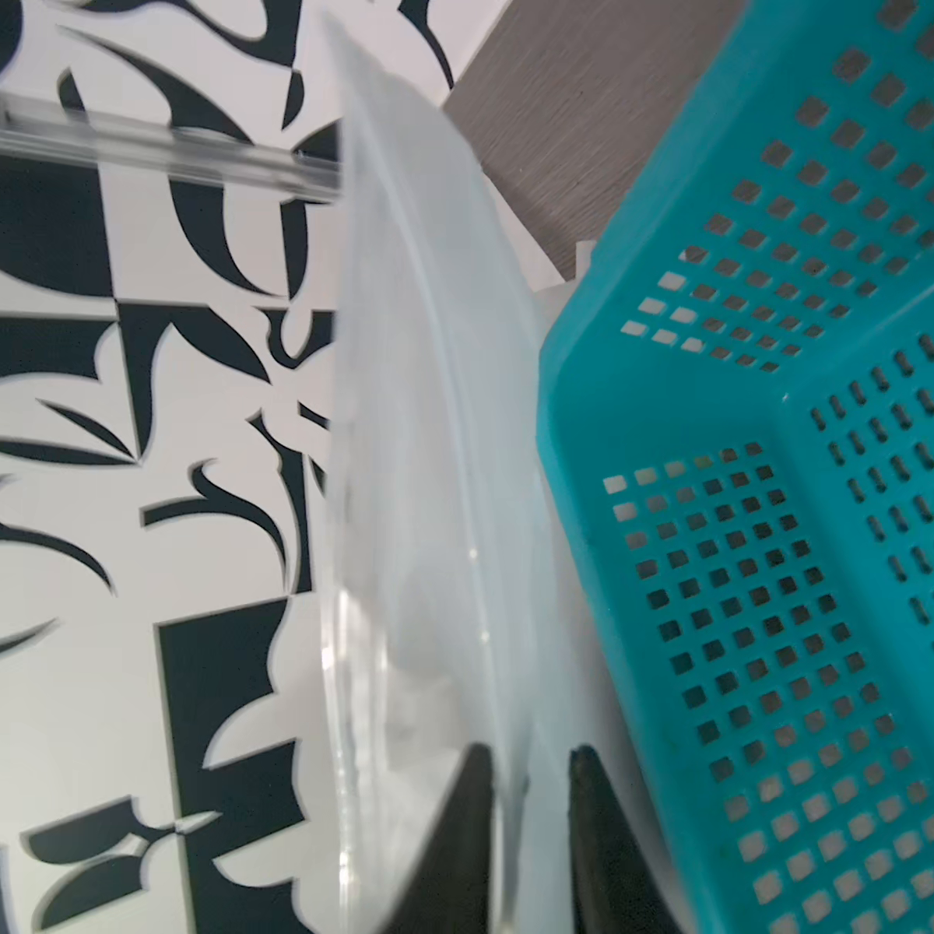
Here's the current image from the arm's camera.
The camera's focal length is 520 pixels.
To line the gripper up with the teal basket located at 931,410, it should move 5.4 inches right and 0.9 inches up.
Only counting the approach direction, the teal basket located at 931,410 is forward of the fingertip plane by 4.4 inches.
